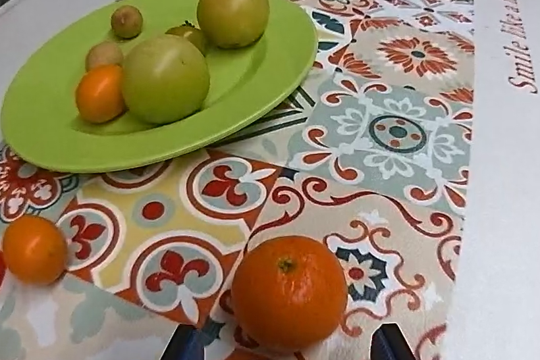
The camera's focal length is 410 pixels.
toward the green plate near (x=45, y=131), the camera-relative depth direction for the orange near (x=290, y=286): farther
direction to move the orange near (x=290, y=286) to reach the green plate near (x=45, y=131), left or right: left
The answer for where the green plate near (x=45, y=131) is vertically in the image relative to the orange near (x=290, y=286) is up.
